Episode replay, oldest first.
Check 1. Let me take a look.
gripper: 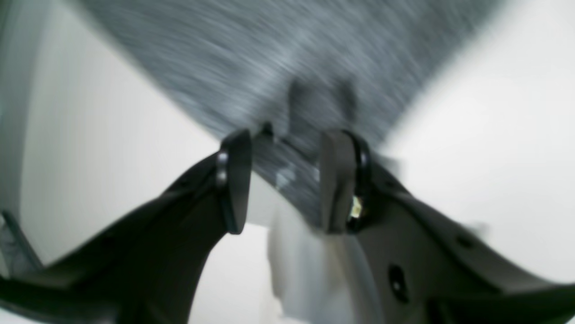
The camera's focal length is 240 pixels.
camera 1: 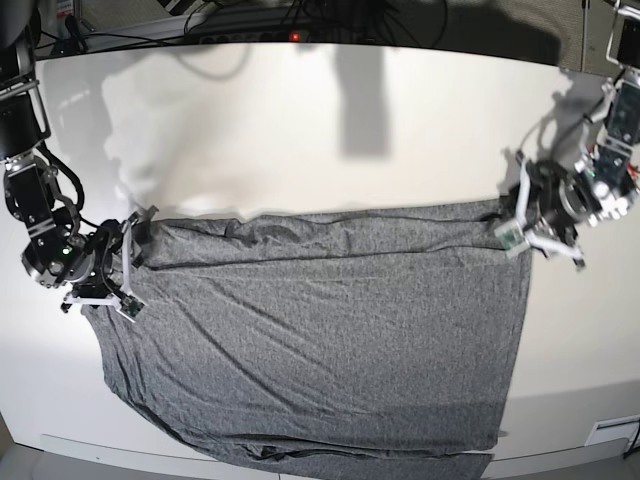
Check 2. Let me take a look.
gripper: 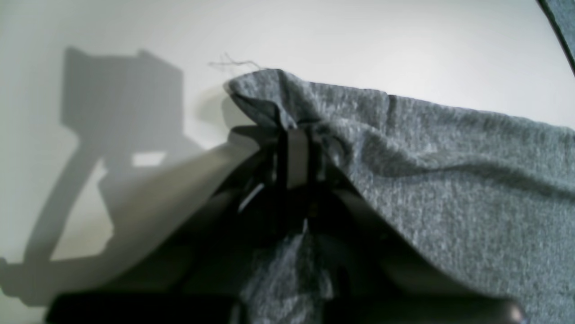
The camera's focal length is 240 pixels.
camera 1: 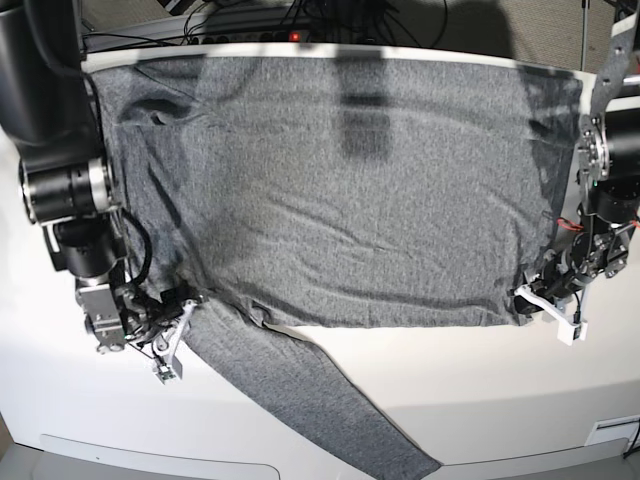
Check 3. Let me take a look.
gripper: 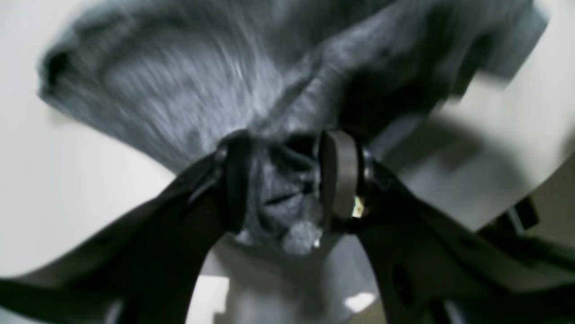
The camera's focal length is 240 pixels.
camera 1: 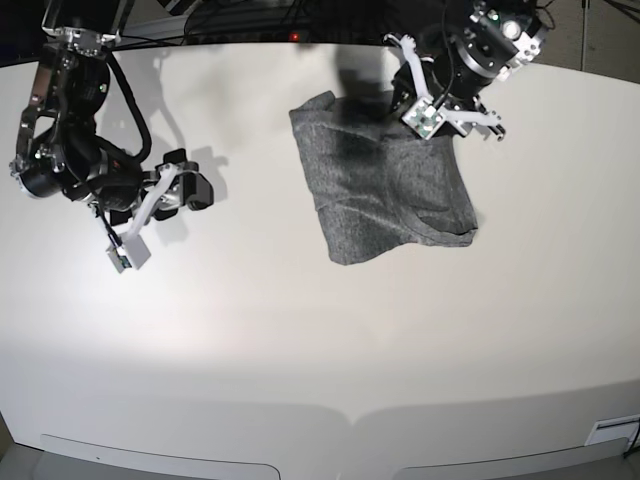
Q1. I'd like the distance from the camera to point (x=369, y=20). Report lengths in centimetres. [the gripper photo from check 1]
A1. ~13.4 cm.

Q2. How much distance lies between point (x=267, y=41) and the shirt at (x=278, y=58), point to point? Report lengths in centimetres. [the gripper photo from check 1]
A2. ~1.4 cm.

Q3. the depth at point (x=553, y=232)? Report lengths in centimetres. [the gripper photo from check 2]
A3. ~17.5 cm.

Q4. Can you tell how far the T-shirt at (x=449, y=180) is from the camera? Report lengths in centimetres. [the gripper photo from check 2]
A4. ~15.2 cm.

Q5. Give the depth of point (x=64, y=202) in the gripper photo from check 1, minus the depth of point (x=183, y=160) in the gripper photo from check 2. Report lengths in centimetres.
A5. 19.1 cm.

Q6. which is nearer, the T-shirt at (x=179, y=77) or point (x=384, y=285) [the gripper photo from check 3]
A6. Point (x=384, y=285).

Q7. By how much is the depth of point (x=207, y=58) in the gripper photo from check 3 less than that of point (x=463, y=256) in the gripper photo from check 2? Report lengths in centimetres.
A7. 2.0 cm.

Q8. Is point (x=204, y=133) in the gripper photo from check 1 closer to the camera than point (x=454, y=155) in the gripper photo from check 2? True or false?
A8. False.

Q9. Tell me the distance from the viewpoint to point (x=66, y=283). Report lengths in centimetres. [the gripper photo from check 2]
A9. ~9.8 cm.

